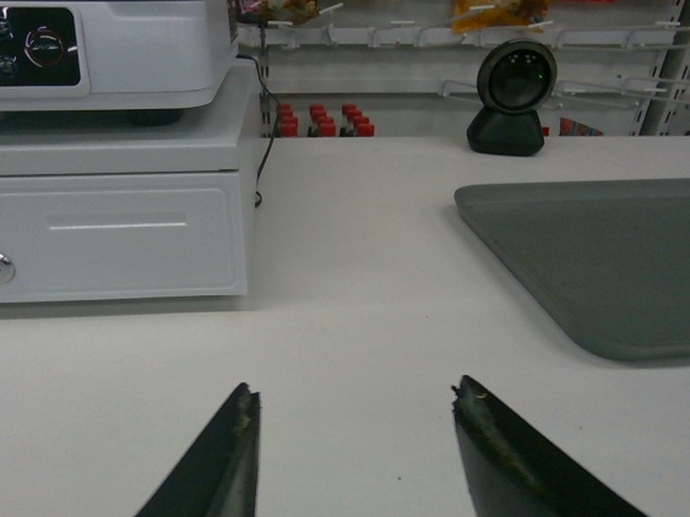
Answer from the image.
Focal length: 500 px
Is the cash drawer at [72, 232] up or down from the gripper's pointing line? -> down
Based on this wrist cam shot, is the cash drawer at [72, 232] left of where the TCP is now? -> Yes
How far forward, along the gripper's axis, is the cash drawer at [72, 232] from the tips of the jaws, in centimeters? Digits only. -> 18.6
